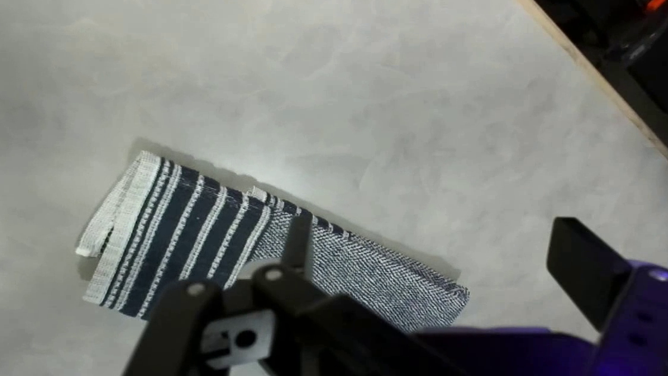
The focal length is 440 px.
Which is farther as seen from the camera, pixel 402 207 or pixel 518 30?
pixel 402 207

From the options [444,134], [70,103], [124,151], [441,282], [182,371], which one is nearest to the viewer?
[182,371]

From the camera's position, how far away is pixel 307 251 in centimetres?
13.0

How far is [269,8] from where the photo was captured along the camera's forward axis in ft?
1.05

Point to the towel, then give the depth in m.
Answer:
(382, 275), 0.434 m

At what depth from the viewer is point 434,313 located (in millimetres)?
467

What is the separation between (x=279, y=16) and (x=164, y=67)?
0.297ft

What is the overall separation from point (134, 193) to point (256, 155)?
97mm

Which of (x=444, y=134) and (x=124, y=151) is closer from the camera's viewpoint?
(x=124, y=151)

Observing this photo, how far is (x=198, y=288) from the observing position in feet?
0.35

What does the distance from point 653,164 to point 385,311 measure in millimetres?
390

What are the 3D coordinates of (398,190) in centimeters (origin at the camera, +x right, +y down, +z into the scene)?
(6.4, 0.2, 43.1)

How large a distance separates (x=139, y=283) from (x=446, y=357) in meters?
0.34

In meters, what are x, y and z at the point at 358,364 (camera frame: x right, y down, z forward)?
(0.005, 0.032, 0.080)

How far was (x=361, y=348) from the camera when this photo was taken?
0.270 feet

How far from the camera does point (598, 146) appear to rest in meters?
0.49

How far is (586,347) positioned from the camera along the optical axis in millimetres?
89

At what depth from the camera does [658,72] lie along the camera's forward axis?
485 mm
